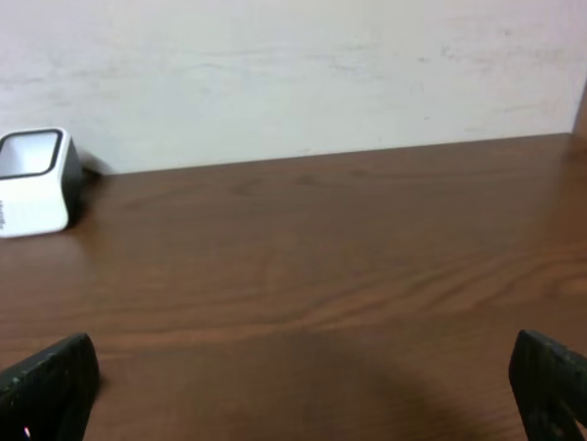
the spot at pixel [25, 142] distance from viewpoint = 0.49 metres
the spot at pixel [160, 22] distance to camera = 0.49 metres
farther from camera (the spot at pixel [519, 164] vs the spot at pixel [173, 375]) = the spot at pixel [519, 164]
